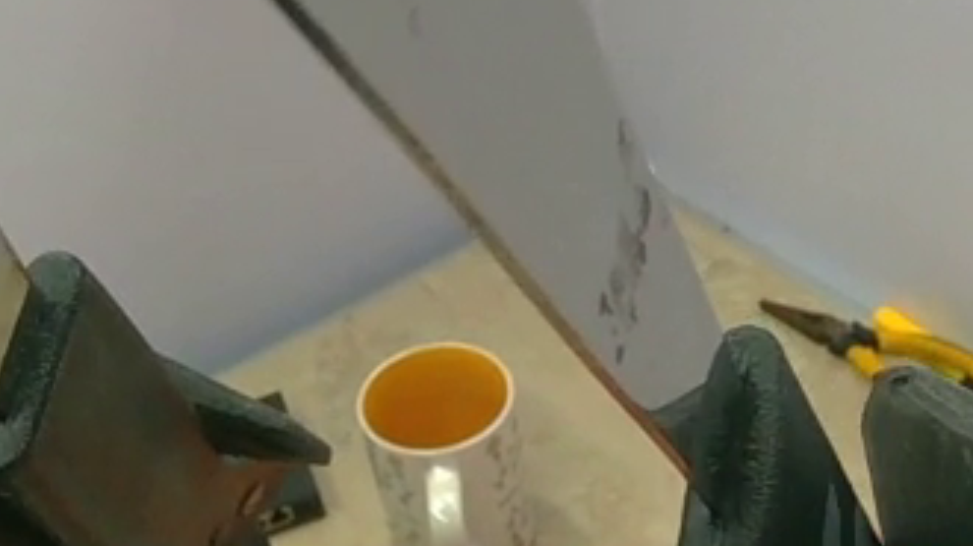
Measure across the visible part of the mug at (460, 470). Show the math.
Real size ~ 7.5 cm
Edges: (381, 491), (515, 456)
Size in pixels = sqrt((515 - 381)**2 + (491 - 456)**2) = 138 px
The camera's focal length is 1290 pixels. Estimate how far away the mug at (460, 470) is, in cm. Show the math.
Distance = focal length * real size / size in pixels = 1290 * 7.5 / 138 = 70.1 cm
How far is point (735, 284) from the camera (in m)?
0.938
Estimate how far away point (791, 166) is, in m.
0.925
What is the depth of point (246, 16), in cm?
84.4
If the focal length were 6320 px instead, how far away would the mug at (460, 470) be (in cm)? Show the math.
Distance = focal length * real size / size in pixels = 6320 * 7.5 / 138 = 343.5 cm
